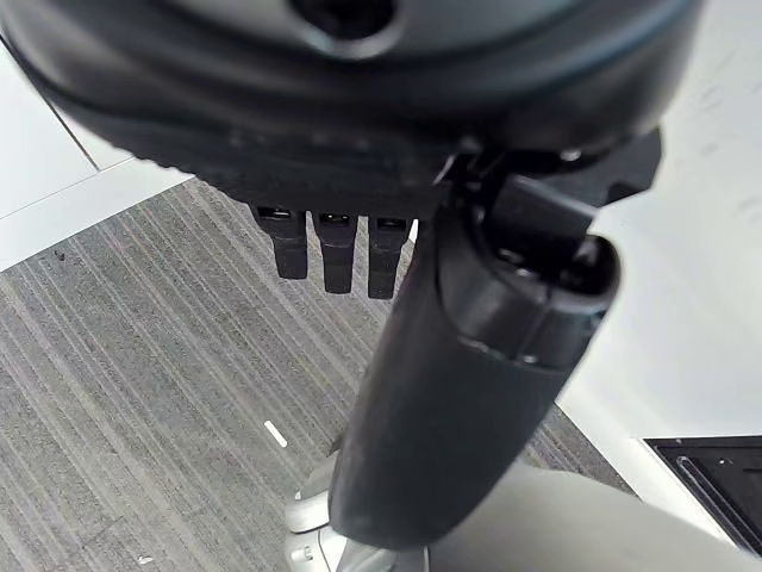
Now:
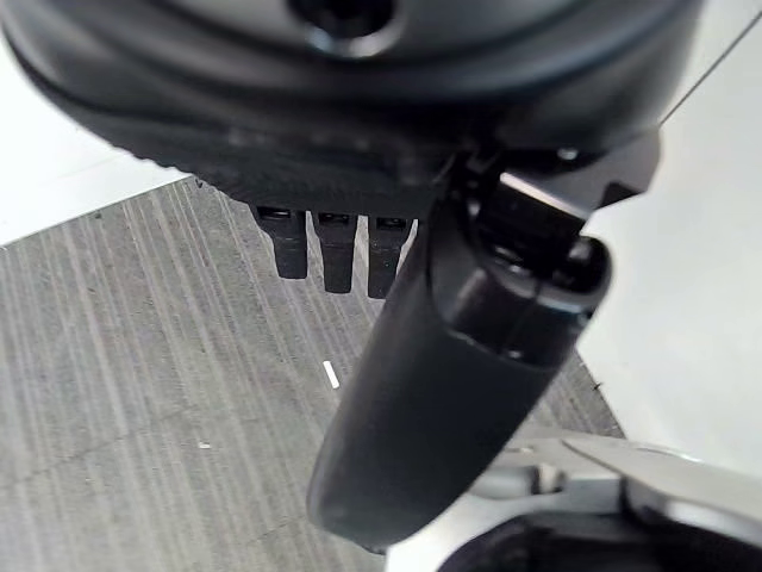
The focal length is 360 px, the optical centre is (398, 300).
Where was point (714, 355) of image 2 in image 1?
[612, 322]
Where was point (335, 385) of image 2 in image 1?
[284, 444]
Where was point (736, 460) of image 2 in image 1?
[647, 402]
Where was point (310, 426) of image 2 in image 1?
[266, 496]
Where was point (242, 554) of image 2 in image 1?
out of view
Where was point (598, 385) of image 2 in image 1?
hidden
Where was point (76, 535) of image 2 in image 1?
out of view
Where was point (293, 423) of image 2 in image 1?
[245, 499]
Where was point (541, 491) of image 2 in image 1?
moved
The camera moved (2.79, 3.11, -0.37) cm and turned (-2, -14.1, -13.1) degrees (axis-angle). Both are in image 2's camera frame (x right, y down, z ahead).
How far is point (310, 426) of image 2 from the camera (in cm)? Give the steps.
Same point in image 1: (266, 496)
Lens distortion: small
Corrected for the turn = (266, 496) rotated by (2, 14.1, 13.1) degrees = (325, 445)
Disparity in y = 445 − 426 = 19 px
Pixels from centre = 445 − 300 = 145 px
Depth = (focal length × move down − pixels from centre × move ahead) ÷ disparity = (360 × 3.11 − 145 × (-0.37)) ÷ 19 = (1119.6 − (-53.65)) ÷ 19 = 1173.25 ÷ 19 = 61.8 cm
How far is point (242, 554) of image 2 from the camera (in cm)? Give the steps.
Same point in image 1: out of view, so can't triangulate
Estimated depth ≈ 57.3 cm
